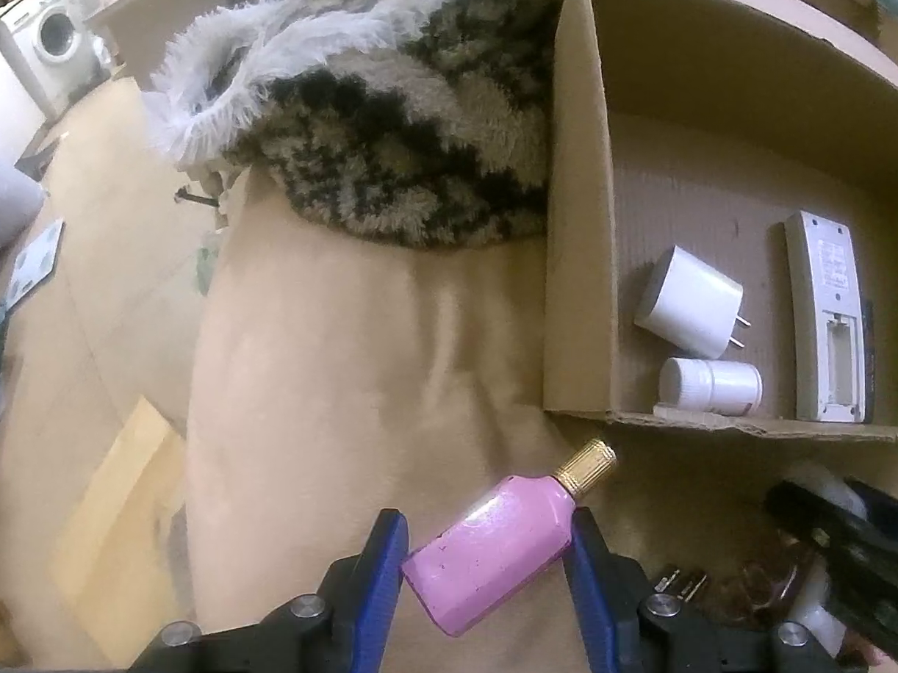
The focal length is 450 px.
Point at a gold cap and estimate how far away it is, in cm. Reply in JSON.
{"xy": [586, 468], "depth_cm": 11.0}
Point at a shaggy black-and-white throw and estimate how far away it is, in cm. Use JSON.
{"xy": [401, 120], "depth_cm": 18.4}
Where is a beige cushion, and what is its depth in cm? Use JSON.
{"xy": [342, 378], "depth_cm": 20.6}
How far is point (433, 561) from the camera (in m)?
0.103
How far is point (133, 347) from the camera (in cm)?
72.4
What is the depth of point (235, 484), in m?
0.188
